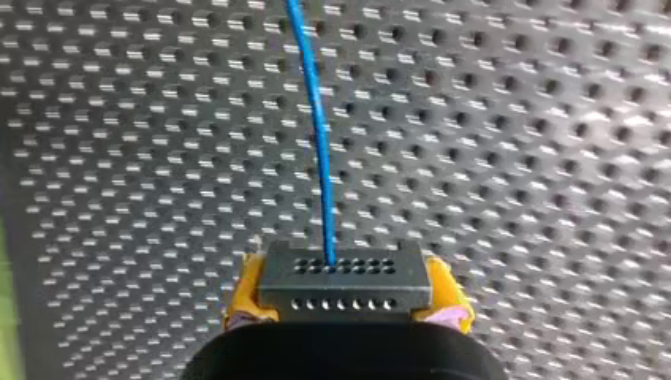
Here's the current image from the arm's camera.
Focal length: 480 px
Input: Measure the surface at (375, 216) to the surface at (233, 83), straight line.
Output: 11.2 centimetres
Input: What depth would a depth sensor at the camera report for the surface at (288, 257)?
Output: 12.3 centimetres
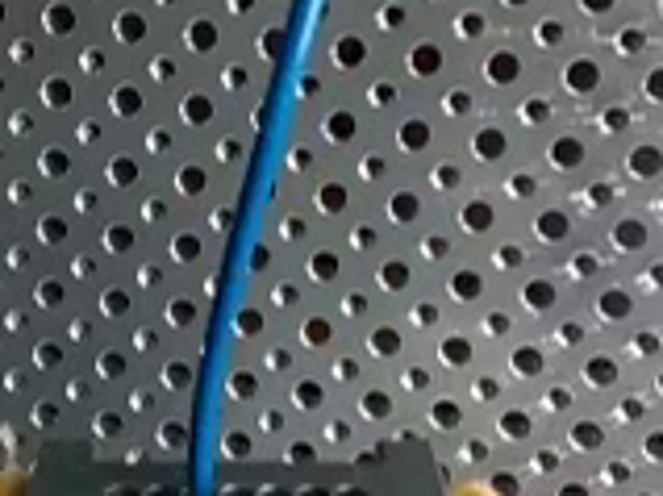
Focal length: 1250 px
Input: Measure the surface at (127, 135) to the surface at (18, 348), straight line.
Output: 7.6 centimetres
Input: What depth would a depth sensor at the camera report for the surface at (348, 156)?
Output: 34.7 centimetres
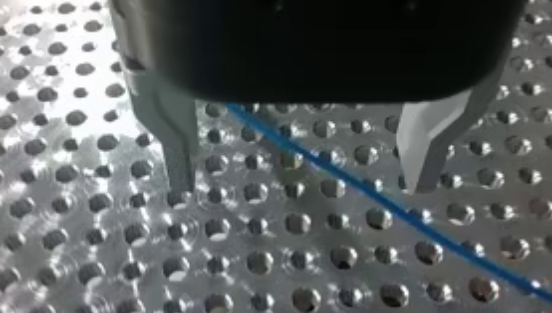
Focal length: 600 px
Input: Measure the surface at (349, 184) to the surface at (507, 186), straight line.
Output: 5.6 centimetres
Input: What depth would a depth sensor at the camera report for the surface at (331, 116)?
Output: 24.2 centimetres
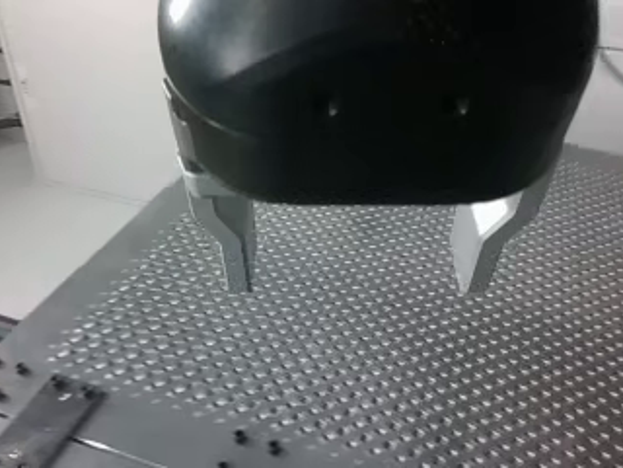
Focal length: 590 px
Input: Measure the surface at (131, 400) to the surface at (189, 443), straight line.
Output: 7.0 centimetres
Input: What depth would a depth sensor at the camera report for the surface at (581, 295)?
Output: 64.9 centimetres
